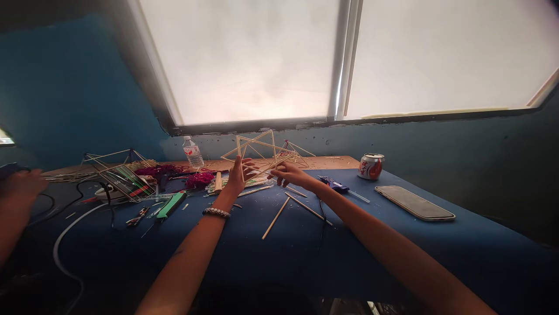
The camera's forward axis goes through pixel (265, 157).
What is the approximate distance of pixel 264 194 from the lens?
0.45 metres

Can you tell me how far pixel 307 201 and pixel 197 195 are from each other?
36.2 cm

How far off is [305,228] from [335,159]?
0.56 meters

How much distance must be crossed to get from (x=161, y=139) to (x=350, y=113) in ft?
3.83

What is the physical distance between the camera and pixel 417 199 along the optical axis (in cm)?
36.1

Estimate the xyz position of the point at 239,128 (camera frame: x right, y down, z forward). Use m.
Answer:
(-0.155, -0.229, 0.830)

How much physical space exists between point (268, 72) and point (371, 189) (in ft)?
2.61

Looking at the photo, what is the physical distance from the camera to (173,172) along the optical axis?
0.67m

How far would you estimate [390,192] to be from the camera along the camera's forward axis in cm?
40.1

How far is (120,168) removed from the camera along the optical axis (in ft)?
1.51

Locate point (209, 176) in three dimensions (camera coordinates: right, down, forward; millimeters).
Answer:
(-215, 98, 536)

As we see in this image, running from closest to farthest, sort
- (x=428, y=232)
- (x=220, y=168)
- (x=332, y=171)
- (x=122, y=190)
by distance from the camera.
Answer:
(x=428, y=232) → (x=122, y=190) → (x=332, y=171) → (x=220, y=168)

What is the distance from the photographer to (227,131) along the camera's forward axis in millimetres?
847

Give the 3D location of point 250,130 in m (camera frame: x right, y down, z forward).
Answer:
(-0.090, -0.216, 0.830)

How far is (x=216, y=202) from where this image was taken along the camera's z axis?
0.34 m

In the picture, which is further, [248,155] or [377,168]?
[248,155]

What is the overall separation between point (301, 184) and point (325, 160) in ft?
1.54

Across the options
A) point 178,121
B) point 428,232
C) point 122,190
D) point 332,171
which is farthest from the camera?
point 178,121

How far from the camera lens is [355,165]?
2.153ft

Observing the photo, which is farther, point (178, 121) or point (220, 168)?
point (178, 121)

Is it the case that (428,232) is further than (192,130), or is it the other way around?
(192,130)

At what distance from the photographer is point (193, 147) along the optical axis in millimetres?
711

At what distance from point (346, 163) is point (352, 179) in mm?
195
